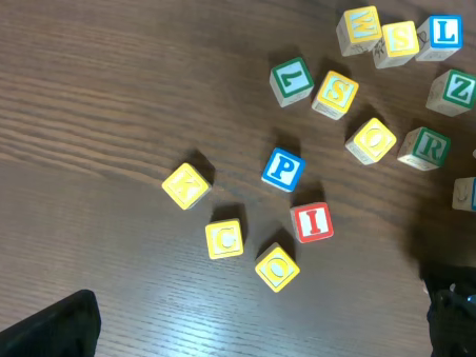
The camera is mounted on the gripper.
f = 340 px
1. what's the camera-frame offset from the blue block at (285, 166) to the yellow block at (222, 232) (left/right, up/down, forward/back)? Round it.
Left 5 cm, down 6 cm and back 0 cm
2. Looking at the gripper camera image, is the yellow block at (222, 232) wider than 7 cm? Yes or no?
No
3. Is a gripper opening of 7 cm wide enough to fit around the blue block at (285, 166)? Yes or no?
Yes
